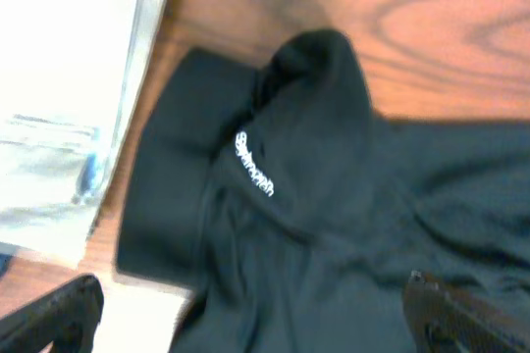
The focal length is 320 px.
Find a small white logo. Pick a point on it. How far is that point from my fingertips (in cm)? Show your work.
Where the fingertips would meet: pixel (250, 289), depth ≈ 9.5 cm
Small white logo: pixel (252, 165), depth ≈ 25.8 cm
Ahead = object depth - fingertip depth = 25.8 - 9.5 = 16.3 cm
Right of the fingertips ≈ 0.0 cm
Down from the fingertips ≈ -4.3 cm
Total distance = sqrt(ahead^2 + right^2 + down^2) = sqrt(16.3^2 + 0.0^2 + (-4.3)^2) = 16.9 cm
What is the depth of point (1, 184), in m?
0.188
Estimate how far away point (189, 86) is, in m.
0.267
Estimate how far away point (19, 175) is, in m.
0.188
